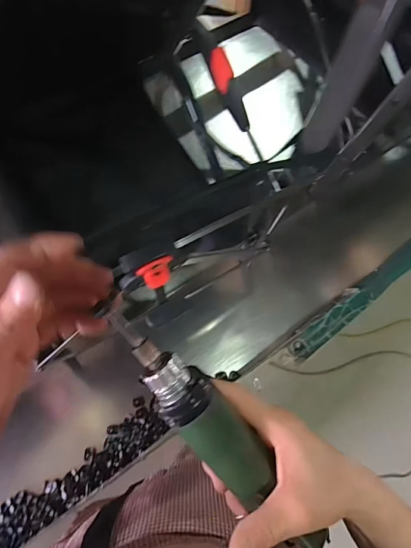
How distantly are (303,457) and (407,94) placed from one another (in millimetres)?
474

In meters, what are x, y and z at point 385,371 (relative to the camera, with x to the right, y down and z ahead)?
(0.685, 0.373, 1.354)

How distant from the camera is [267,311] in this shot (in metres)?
1.02

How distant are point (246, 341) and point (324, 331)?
452mm

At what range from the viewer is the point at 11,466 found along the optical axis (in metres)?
0.82

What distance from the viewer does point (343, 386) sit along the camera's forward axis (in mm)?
1403

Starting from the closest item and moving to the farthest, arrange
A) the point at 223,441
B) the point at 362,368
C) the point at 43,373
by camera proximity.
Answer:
the point at 223,441 → the point at 43,373 → the point at 362,368

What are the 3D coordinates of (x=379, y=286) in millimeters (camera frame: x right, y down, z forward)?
(301, 21, 615)

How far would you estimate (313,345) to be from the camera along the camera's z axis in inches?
22.05

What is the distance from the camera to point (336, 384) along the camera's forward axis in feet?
4.64

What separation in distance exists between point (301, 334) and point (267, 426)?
34.6 centimetres

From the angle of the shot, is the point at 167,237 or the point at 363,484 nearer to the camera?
the point at 363,484

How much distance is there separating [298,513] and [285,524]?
1.1 centimetres

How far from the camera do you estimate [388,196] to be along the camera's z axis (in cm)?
101.2

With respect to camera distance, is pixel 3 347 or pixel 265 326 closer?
pixel 3 347

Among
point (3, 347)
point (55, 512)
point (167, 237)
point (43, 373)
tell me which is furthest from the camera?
point (43, 373)

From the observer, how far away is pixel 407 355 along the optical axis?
1.33 m

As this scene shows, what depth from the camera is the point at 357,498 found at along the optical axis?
25.6 centimetres

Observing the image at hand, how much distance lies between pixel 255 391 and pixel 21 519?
402 millimetres

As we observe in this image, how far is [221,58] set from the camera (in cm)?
38.1

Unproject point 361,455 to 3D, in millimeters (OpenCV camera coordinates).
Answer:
(589, 686, 1344)

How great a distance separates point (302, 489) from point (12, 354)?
0.20 meters

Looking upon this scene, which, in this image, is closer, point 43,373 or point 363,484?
point 363,484
